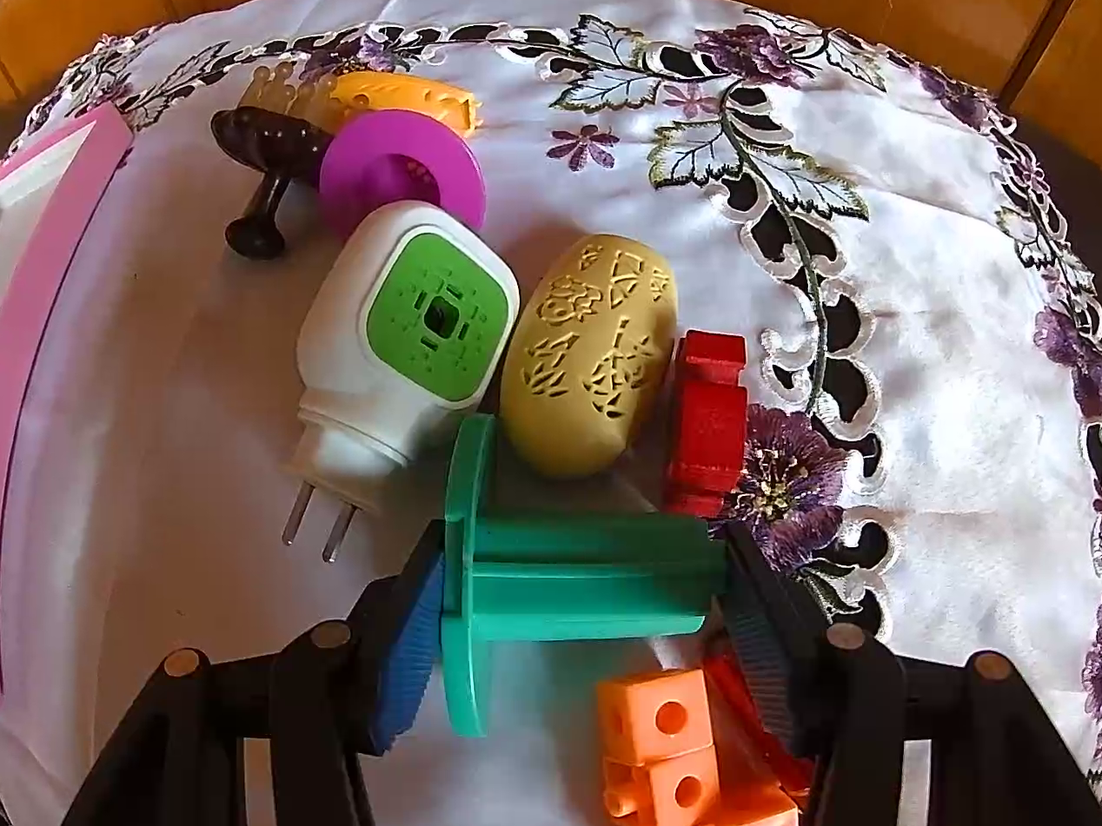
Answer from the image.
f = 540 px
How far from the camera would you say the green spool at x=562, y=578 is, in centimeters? 10.0 cm
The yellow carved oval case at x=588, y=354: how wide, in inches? 1.6 in
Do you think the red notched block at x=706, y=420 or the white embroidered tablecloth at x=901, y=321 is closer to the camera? the red notched block
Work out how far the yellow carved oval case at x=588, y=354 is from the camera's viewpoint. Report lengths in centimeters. 13.4 cm
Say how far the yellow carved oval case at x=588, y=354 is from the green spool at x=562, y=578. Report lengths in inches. 2.2 in
